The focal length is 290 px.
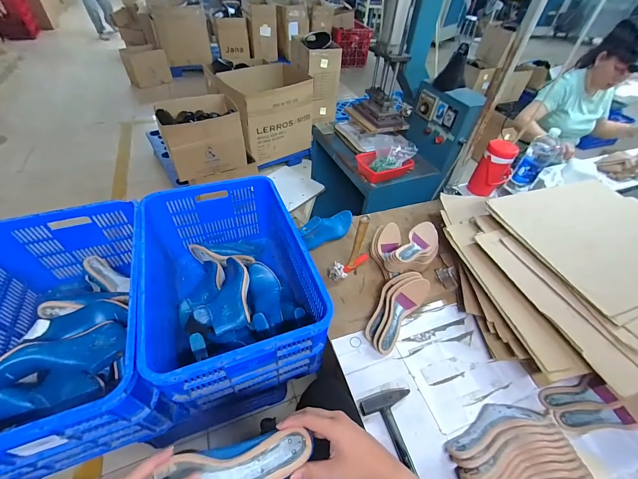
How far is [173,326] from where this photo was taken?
85.6 cm

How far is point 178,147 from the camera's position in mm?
1792

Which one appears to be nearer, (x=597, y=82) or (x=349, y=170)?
(x=349, y=170)

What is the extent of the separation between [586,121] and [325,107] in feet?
6.279

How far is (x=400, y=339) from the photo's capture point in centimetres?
79.1

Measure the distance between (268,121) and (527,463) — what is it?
2.390 meters

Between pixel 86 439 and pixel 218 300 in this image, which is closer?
pixel 86 439

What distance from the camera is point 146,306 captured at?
66.6cm

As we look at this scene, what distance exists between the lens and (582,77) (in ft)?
5.160

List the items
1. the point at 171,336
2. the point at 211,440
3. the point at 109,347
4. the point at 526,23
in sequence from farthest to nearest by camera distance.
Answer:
1. the point at 211,440
2. the point at 526,23
3. the point at 171,336
4. the point at 109,347

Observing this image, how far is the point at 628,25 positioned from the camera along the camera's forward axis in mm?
1592

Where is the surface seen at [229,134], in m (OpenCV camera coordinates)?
(-0.586, -0.689, 1.878)

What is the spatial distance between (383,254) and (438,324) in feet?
0.856

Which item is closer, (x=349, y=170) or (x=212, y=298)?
(x=212, y=298)

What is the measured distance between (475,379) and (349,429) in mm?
481

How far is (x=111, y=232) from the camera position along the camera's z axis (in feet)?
3.125

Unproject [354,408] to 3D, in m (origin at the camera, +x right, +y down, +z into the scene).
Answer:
(0.082, 0.392, 0.665)

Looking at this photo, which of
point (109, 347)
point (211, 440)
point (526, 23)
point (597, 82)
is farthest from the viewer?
point (597, 82)

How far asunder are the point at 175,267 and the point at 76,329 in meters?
0.371

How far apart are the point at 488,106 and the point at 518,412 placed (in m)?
1.012

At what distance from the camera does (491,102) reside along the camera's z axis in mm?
1077

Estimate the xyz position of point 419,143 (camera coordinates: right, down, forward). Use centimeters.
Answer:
(49.4, -47.1, 140.7)

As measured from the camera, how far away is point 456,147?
4.105 feet
